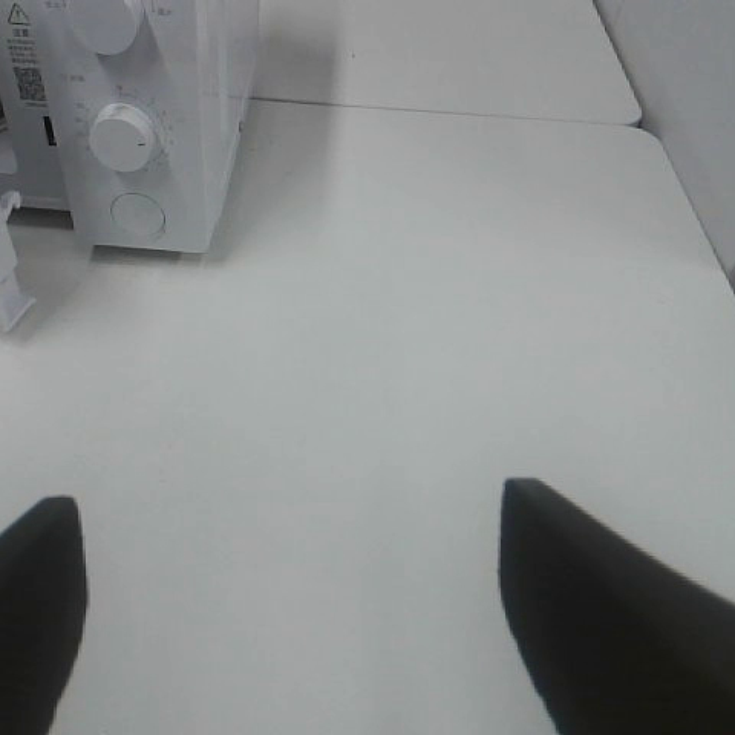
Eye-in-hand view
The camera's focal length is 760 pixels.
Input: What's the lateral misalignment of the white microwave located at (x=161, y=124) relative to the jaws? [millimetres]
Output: 64 mm to the left
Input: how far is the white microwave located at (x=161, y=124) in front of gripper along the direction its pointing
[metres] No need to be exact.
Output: 0.37 m
